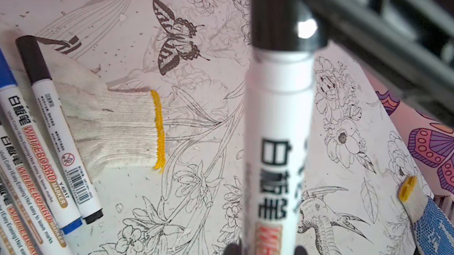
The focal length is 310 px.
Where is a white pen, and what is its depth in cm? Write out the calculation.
Location: (27, 45)
Edge pixels: (22, 36), (94, 220)
Apparent span = sqrt((94 - 22)^2 + (220 - 36)^2) = 198 px
True span: about 13.7 cm
Distance = focal length * true span / apparent span = 310 * 13.7 / 198 = 21.4 cm
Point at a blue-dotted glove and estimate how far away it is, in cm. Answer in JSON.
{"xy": [438, 239], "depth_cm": 51.8}
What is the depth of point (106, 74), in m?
0.288
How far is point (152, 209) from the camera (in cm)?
26.7
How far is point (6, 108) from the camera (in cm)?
21.3
